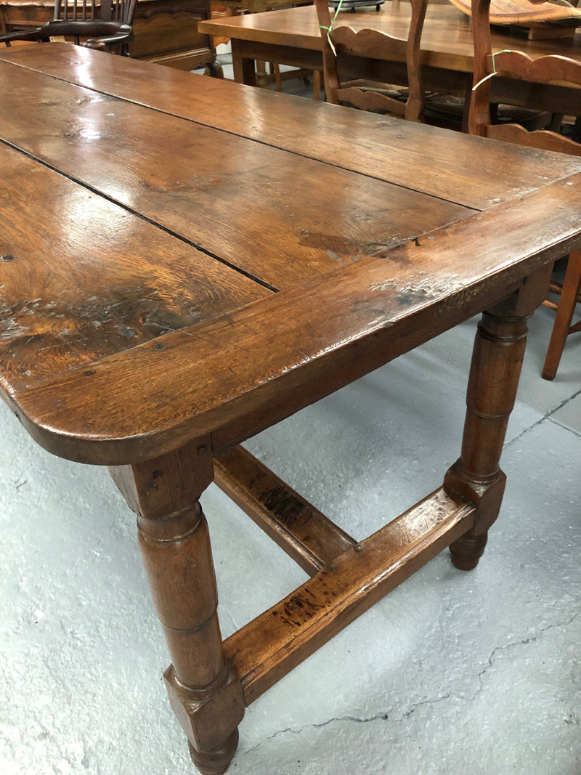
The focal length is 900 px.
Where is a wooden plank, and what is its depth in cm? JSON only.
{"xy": [343, 590], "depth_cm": 164.2}
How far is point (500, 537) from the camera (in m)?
2.04
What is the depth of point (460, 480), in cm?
182.9
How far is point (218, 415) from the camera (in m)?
1.13
